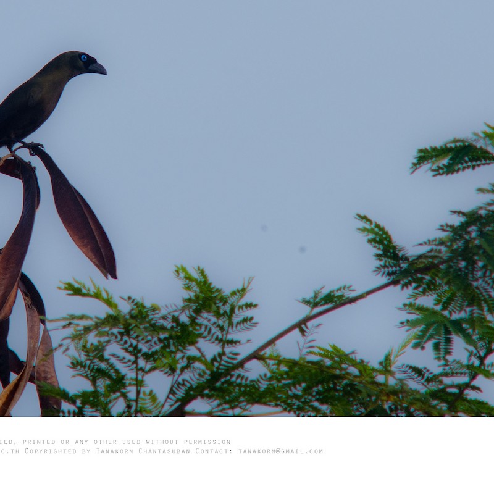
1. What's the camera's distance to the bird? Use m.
The bird sits about 1.163 m away.
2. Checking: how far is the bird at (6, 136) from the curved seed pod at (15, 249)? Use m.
Somewhere around 0.201 m.
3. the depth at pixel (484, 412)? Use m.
0.919 m or so.
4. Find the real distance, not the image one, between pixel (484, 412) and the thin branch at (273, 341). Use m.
Roughly 0.204 m.
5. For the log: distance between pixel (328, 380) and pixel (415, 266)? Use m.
Looks like 0.132 m.
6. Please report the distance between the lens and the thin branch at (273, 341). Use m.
Depth: 0.900 m.
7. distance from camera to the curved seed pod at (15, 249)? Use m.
Roughly 1.010 m from the viewpoint.
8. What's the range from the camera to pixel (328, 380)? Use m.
About 0.909 m.
